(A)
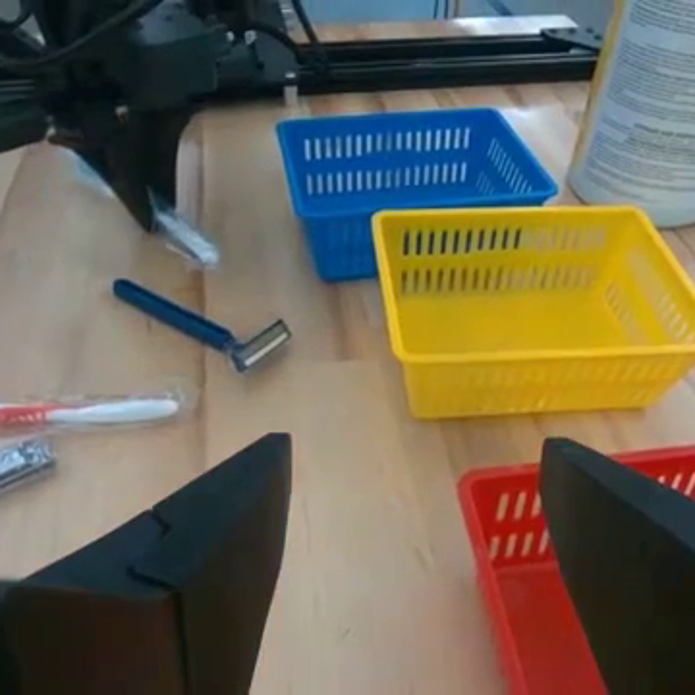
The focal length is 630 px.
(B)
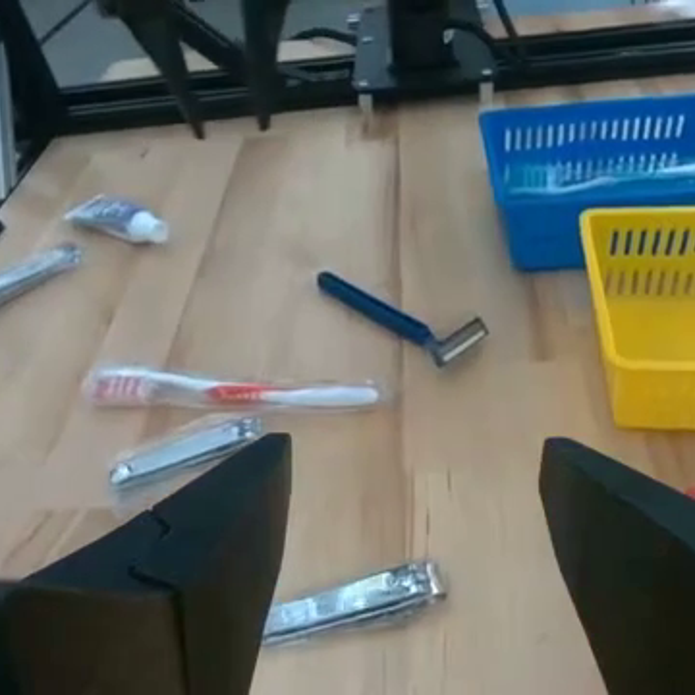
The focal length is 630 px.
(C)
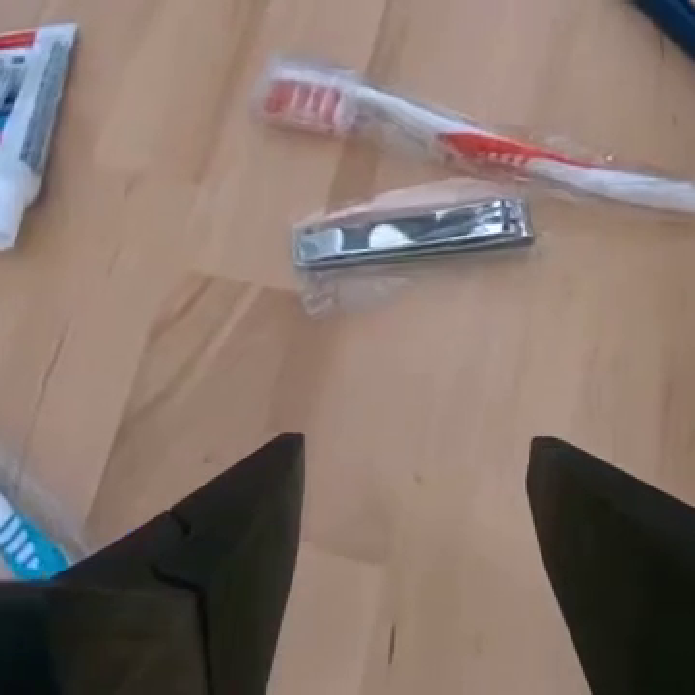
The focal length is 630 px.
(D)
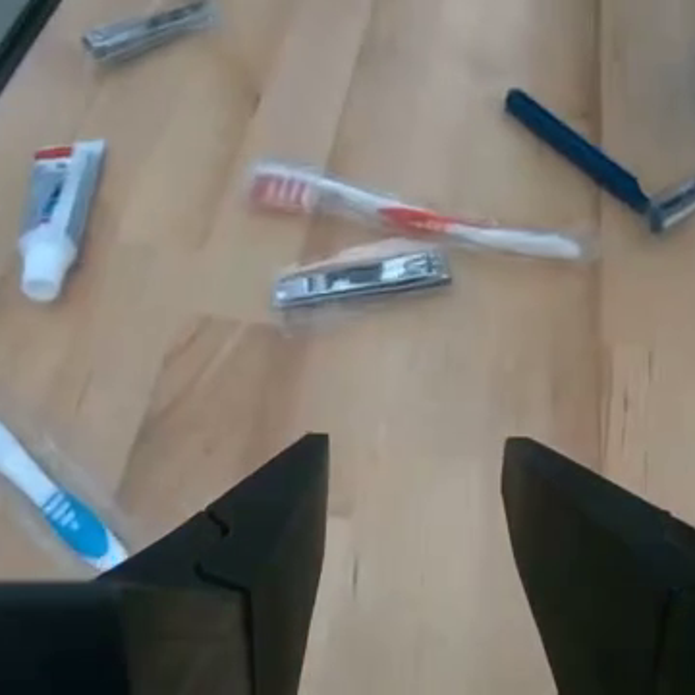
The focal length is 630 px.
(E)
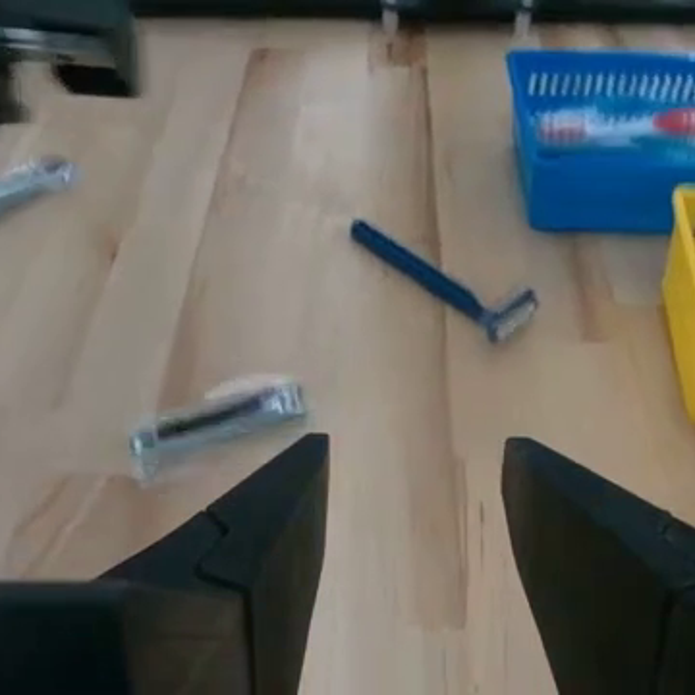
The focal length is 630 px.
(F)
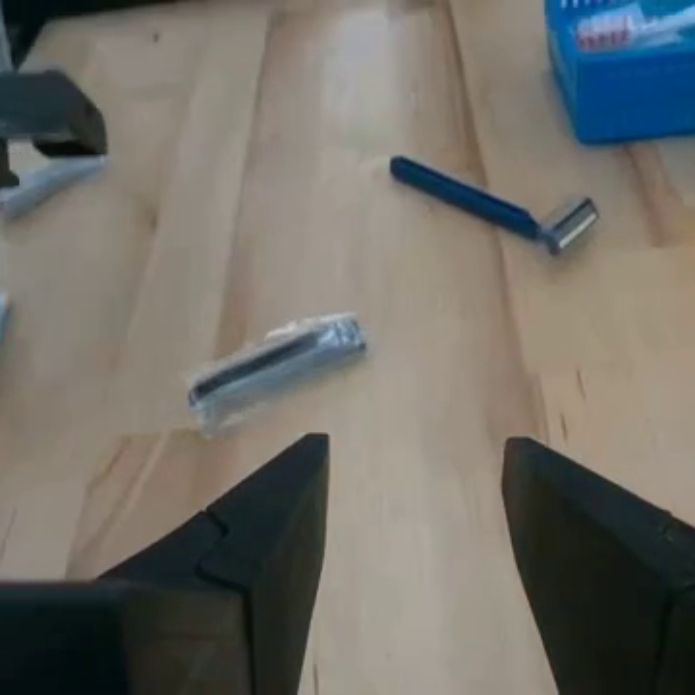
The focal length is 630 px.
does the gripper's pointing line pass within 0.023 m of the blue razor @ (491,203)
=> no
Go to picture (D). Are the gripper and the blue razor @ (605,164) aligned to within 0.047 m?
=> no
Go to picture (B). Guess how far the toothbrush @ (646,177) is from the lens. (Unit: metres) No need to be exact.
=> 0.35
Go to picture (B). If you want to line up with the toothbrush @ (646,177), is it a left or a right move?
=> right
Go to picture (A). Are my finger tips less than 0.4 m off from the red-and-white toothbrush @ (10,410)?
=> yes
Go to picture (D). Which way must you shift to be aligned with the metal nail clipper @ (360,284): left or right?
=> left
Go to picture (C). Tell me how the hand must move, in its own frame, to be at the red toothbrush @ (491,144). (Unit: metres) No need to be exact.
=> 0.03 to the right; 0.05 up; 0.13 forward
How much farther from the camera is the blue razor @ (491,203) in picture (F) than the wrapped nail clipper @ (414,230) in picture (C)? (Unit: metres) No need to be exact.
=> 0.11
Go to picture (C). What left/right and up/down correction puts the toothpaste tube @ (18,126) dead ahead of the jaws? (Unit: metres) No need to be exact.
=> 0.13 to the left; 0.05 up
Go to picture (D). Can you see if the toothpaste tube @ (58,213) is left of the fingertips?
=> yes
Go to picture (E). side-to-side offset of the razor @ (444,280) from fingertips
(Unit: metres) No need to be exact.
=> 0.03 to the right
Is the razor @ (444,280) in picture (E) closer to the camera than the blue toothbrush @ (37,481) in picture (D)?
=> no
